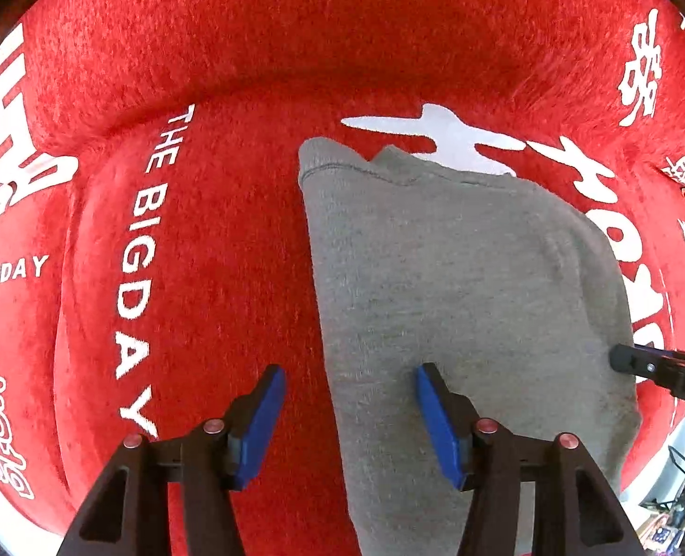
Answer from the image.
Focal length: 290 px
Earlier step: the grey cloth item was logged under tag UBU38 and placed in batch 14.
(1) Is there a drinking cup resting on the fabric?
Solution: No, there is no drinking cup on the fabric.
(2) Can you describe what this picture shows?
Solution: A grey piece of clothing or cloth lies on a red fuzzy fabric printed with white lettering, with black gripper fingers with blue pads reaching in from the bottom edge.
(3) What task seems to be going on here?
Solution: The grippers seem to be handling a grey cloth item, perhaps to fold it.
(4) Compute the depth of the red plush blanket near (231, 257) in camera coordinates. (Unit: cm) Use a full sentence.
Solution: From where the picture was taken, the red plush blanket near (231, 257) is about 18.0 cm away.
(5) Which would the camera see as farther away: the small grey garment near (465, 280) or the spot at (290, 160)? Use a full sentence.
Solution: Comparing how far the small grey garment near (465, 280) and the spot at (290, 160) are from the camera, the farther is the spot at (290, 160).
(6) If you measured straight from the red plush blanket near (231, 257) to the spot at (522, 368) with a ruler, what would you get? (Unit: cm) Use a full sentence.
Solution: The estimated distance from the spot at (522, 368) to the red plush blanket near (231, 257) is 18.2 cm.
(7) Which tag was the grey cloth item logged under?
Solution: Tag UBU38
